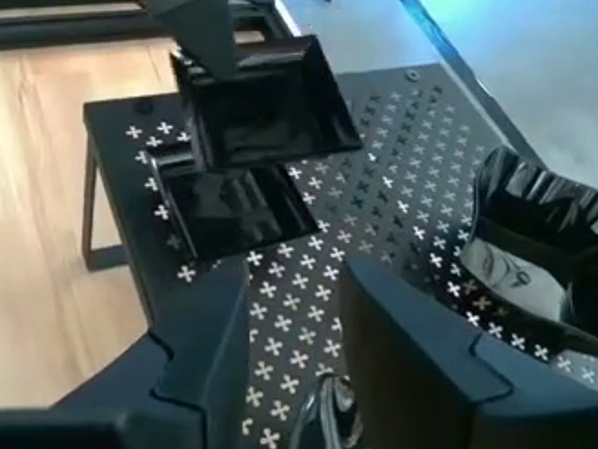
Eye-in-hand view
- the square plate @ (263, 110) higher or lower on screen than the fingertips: higher
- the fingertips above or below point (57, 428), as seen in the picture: above
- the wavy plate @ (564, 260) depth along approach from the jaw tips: 15.6cm
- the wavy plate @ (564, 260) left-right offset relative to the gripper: right: 14.2cm
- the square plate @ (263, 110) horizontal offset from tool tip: left: 0.4cm
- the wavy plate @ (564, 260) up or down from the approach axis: down
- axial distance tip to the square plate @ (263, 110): 15.2cm
